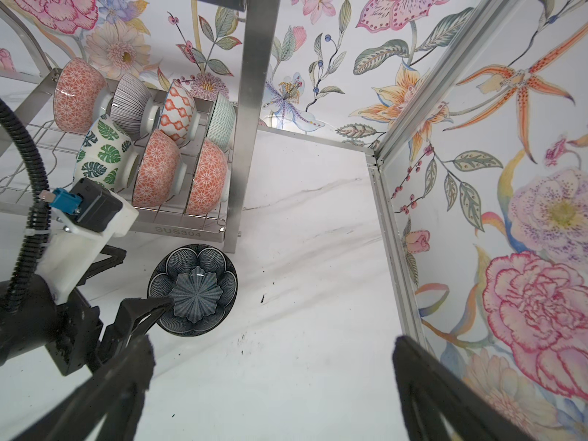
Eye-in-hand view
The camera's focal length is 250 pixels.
Who is nearer to the camera, the surface at 551,290 or the dish rack @ 255,114?
=> dish rack @ 255,114
Let me check the distance from the surface at 343,140 to the surface at 183,230. (Unit: millimetres)
=> 485
Distance of the surface at 416,235 from the lens? (Unit: millimetres)
=> 552
